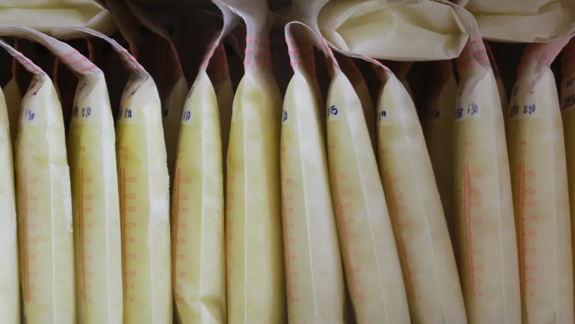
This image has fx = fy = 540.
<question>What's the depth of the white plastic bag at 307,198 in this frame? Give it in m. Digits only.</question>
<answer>0.296</answer>
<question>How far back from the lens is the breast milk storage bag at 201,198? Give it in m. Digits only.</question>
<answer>0.300</answer>
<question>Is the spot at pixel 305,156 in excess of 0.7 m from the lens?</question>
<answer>no</answer>
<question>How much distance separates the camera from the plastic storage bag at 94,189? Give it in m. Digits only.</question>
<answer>0.289</answer>
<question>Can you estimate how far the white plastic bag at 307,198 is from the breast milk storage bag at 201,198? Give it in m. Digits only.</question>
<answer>0.059</answer>
